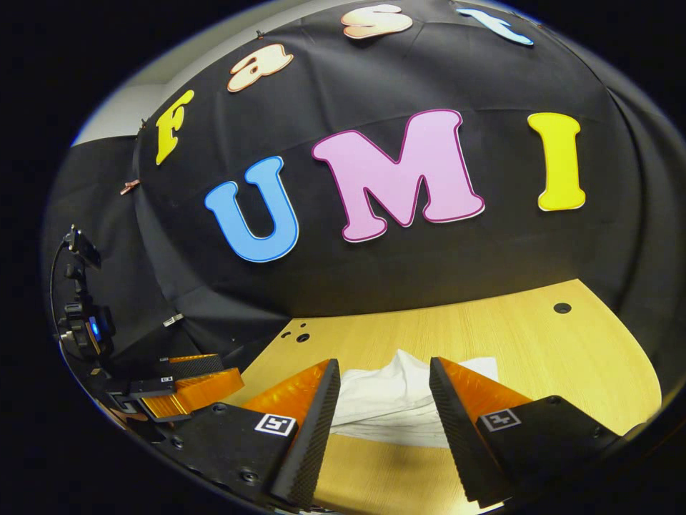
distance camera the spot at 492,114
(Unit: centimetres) Approximately 34.7 centimetres
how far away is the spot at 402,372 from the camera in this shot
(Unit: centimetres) Approximately 44.2 centimetres
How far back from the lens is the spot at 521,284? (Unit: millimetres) Approximately 531 millimetres
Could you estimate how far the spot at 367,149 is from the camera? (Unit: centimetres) Approximately 47.2 centimetres
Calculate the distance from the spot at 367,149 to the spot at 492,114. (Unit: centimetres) Approximately 32.1 centimetres
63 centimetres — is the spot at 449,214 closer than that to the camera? Yes
